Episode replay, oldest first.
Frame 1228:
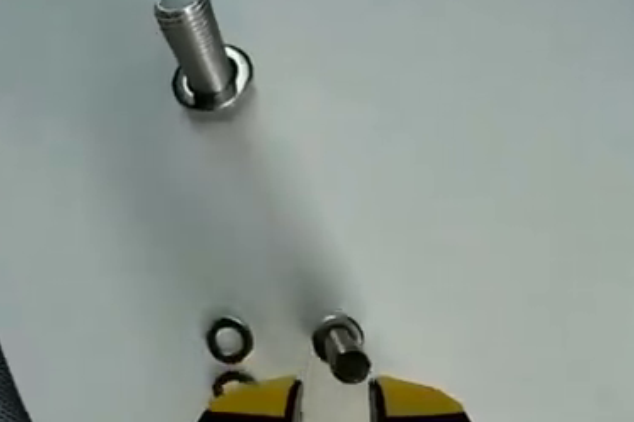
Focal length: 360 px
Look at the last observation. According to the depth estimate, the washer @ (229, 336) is 14 centimetres from the camera.
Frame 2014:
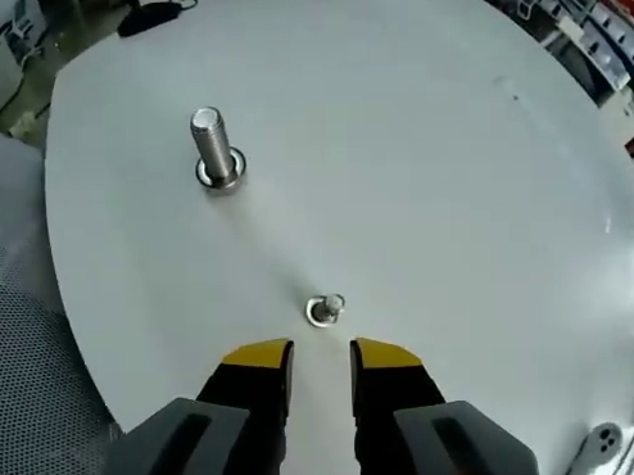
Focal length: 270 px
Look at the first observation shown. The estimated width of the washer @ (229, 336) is 2 centimetres.
